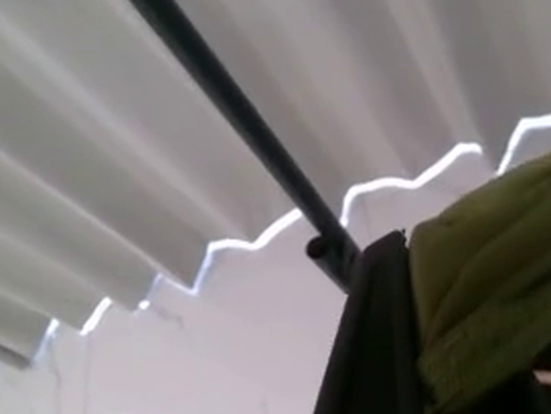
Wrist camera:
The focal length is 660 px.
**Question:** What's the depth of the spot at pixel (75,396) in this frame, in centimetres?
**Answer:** 165.1 centimetres.

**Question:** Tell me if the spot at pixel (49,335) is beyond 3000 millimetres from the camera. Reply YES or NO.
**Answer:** NO.

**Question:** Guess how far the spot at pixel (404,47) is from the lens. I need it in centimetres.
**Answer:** 118.3 centimetres.

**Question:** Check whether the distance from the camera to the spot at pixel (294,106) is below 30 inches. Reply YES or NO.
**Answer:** NO.

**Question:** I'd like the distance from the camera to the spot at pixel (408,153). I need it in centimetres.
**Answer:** 139.5 centimetres.

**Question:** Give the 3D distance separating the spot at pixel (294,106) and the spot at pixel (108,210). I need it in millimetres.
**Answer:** 466 millimetres.

